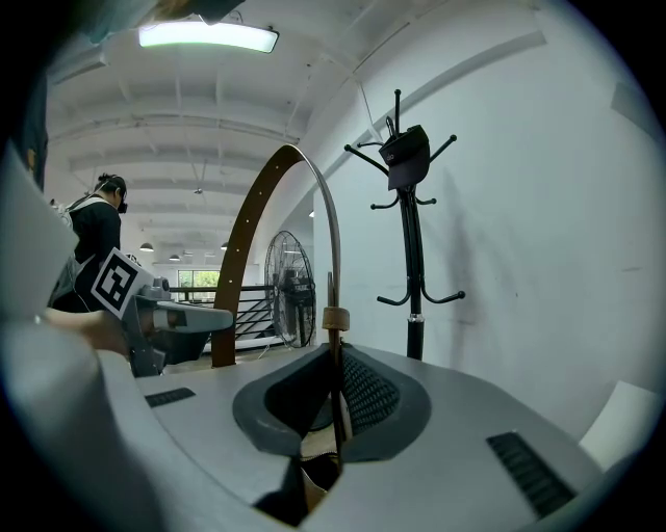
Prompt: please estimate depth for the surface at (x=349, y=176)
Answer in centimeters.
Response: I'd estimate 122.4 centimeters.

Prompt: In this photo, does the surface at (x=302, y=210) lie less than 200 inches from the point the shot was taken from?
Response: yep

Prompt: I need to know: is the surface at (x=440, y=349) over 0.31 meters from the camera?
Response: yep

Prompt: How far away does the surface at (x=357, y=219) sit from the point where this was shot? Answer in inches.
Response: Estimated at 44.1 inches.

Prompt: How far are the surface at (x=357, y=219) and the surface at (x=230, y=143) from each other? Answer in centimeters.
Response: About 305.8 centimeters, straight-line.

